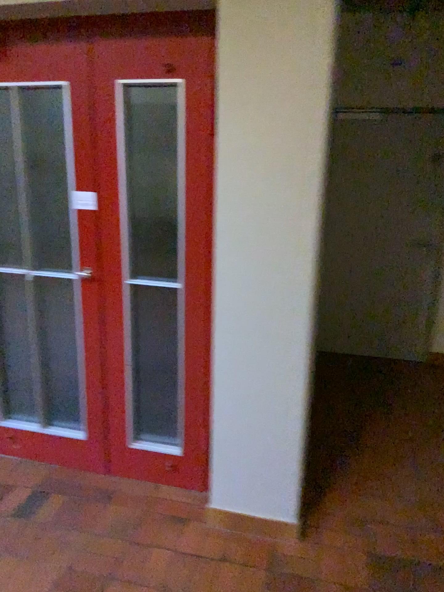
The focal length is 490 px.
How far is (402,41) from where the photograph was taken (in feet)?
12.2

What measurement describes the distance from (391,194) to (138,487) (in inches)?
115

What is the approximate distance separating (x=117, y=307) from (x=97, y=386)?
1.47 feet

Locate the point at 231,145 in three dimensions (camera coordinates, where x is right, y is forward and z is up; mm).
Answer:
(38, 1854, 542)

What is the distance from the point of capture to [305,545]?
216cm

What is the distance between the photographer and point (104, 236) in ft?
7.52

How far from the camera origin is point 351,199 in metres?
4.06

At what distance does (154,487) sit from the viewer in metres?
2.51

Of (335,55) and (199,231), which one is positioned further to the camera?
(335,55)

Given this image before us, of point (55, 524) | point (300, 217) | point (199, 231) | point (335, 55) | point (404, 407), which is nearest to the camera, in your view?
point (300, 217)

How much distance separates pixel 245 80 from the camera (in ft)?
5.87

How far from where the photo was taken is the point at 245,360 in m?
2.07

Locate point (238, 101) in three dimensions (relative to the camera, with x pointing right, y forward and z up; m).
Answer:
(0.06, 1.81, 0.69)

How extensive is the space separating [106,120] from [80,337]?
3.42 ft

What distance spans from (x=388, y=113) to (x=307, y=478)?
2.81 m

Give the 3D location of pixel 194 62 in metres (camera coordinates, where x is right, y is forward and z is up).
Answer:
(-0.11, 2.00, 0.92)

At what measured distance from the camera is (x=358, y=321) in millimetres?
4301

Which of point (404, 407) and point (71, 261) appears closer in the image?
point (71, 261)

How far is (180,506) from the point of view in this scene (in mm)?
2371

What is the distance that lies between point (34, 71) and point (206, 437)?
1.79m

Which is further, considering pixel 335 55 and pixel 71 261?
pixel 335 55

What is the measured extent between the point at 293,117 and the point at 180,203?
63cm

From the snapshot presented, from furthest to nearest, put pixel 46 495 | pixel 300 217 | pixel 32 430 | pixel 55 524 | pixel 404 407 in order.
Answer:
pixel 404 407
pixel 32 430
pixel 46 495
pixel 55 524
pixel 300 217
